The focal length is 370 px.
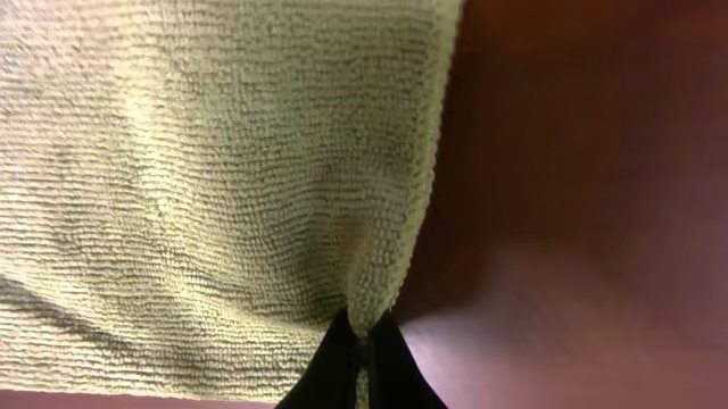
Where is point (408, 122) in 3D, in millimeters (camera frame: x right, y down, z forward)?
(10, -17, 79)

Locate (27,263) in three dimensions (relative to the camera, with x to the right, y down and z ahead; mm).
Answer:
(-90, 16, 99)

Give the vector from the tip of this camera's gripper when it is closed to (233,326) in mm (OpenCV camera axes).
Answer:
(-35, -1, 6)

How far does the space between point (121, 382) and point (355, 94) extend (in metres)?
0.109

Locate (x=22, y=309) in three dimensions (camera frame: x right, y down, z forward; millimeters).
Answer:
(-97, 31, 105)

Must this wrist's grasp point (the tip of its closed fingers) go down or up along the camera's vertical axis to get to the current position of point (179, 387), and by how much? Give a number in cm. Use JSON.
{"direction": "down", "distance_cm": 2.0}

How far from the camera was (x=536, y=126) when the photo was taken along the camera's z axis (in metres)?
0.078

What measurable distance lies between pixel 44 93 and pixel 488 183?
0.343 feet

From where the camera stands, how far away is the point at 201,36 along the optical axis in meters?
0.076

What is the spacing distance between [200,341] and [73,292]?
3.7cm

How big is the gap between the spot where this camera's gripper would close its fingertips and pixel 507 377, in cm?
4.1

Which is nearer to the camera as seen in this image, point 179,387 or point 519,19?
point 519,19

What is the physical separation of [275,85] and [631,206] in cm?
8.2

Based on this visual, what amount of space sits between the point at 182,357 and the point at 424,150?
90 millimetres

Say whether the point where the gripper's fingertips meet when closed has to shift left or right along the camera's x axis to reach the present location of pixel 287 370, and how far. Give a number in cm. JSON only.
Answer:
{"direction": "left", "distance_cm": 2.0}

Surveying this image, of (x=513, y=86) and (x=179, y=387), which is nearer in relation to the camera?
(x=513, y=86)

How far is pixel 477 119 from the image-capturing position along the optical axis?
7.9 cm

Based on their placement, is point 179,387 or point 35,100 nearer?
point 35,100

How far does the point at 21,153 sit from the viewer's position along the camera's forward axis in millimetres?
90

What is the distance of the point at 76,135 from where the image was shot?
89mm

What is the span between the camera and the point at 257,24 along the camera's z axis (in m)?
0.075

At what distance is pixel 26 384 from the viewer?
0.112 metres

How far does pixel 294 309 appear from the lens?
95 millimetres

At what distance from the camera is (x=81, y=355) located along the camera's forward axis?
10.7cm
